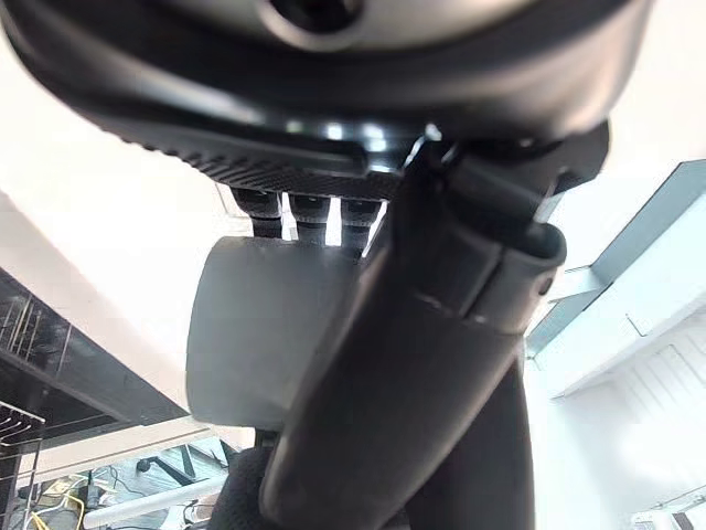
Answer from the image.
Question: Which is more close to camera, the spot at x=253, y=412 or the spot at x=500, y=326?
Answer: the spot at x=500, y=326

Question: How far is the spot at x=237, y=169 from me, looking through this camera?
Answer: 66 millimetres

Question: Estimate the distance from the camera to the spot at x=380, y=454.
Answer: 66 millimetres

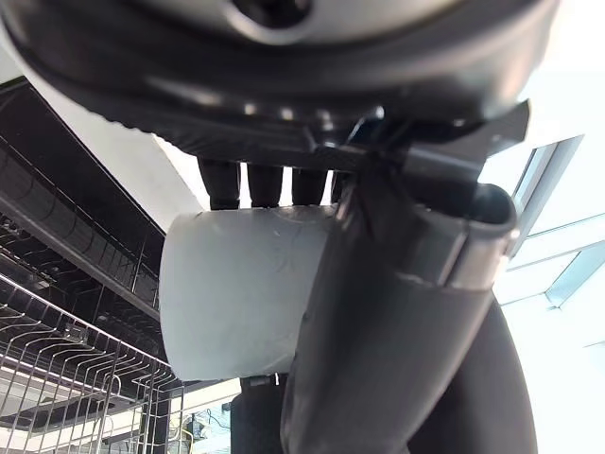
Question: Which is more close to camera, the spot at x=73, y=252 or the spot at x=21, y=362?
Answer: the spot at x=73, y=252

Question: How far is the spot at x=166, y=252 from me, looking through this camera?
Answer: 101 millimetres

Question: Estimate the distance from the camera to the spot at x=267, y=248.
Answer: 97 millimetres

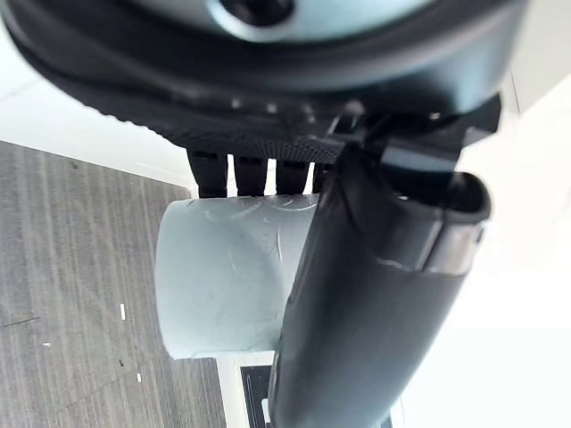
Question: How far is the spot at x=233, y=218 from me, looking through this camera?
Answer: 105 millimetres

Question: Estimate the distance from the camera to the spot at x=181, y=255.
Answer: 99 millimetres

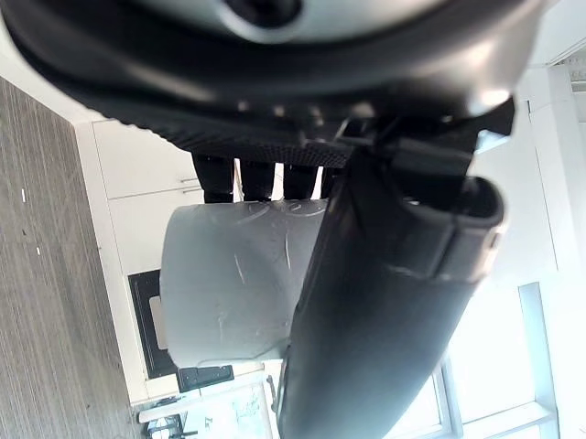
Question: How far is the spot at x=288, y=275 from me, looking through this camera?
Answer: 94 millimetres

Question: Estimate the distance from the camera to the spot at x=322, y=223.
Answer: 65 millimetres

